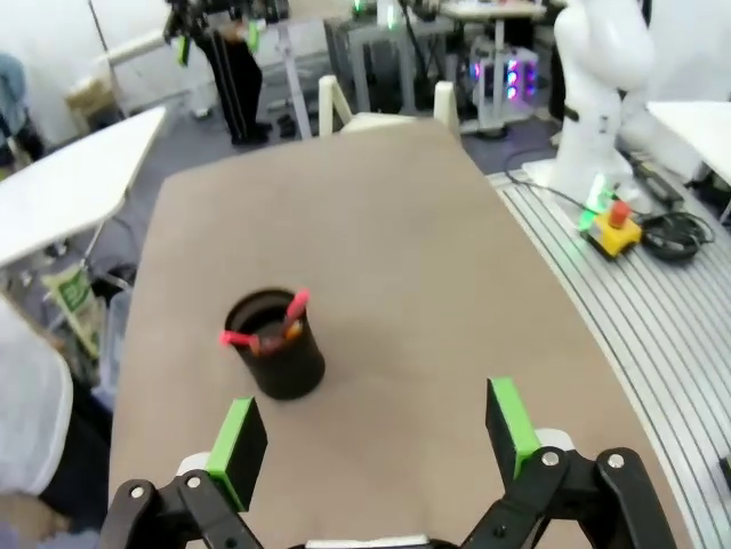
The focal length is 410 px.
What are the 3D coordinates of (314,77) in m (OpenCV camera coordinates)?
(-0.449, -1.736, 3.224)

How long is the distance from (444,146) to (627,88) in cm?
36.3

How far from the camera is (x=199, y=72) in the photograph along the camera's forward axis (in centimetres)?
328.1

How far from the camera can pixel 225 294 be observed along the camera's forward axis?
21.88 inches

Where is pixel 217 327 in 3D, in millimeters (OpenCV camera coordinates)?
(-196, 61, 518)

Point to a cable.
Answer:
(674, 235)

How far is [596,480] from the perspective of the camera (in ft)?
0.290

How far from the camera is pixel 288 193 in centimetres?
69.7

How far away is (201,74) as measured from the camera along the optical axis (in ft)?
10.838

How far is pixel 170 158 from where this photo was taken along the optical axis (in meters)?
2.867

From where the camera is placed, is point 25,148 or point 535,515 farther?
point 25,148

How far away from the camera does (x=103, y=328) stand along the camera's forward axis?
1.552 meters

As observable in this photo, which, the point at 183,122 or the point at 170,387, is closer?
the point at 170,387

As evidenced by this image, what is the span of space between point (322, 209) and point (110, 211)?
51.1cm

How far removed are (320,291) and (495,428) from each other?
0.426 m

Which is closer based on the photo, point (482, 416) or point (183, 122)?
point (482, 416)

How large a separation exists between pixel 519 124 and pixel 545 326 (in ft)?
8.647

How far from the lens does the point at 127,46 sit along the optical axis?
274.1 centimetres

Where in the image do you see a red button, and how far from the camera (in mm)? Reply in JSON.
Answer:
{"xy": [620, 211], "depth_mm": 638}
